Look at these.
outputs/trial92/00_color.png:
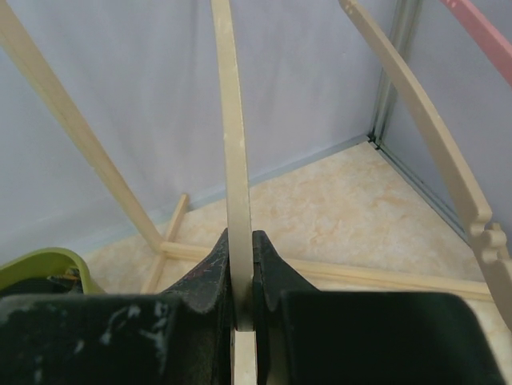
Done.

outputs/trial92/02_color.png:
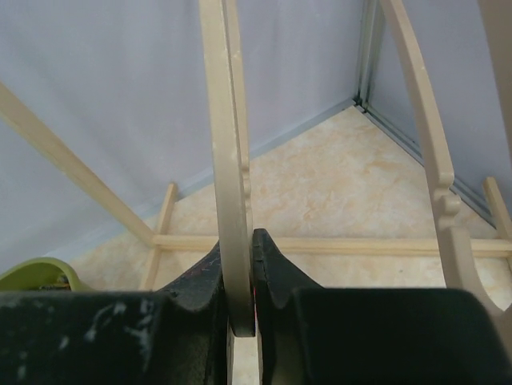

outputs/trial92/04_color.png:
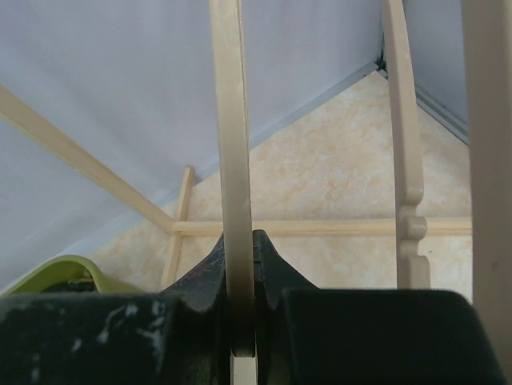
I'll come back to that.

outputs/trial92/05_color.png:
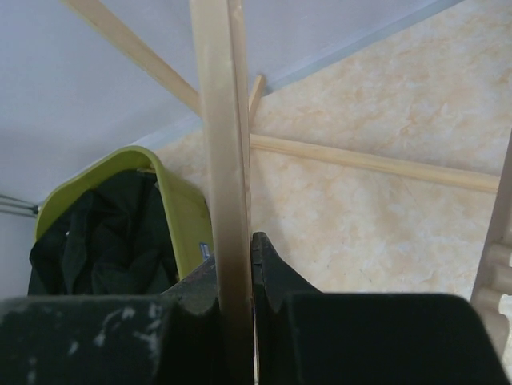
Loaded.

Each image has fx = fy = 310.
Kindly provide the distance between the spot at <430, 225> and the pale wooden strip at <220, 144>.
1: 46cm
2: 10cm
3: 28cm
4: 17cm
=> 1: 46cm
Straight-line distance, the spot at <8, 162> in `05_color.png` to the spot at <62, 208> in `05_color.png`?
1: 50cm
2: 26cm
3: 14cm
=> 2: 26cm
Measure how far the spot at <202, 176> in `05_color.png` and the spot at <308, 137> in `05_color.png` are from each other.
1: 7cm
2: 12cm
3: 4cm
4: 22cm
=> 4: 22cm
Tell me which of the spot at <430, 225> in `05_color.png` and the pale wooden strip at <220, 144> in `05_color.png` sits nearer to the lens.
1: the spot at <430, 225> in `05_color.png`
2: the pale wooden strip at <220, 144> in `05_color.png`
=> 2: the pale wooden strip at <220, 144> in `05_color.png`
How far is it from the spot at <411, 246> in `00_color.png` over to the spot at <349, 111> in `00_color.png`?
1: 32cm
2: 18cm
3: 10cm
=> 1: 32cm
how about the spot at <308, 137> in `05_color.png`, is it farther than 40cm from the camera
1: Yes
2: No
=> 1: Yes
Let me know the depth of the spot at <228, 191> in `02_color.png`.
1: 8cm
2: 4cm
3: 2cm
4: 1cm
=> 1: 8cm
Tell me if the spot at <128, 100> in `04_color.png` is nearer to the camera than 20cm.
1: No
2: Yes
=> 1: No
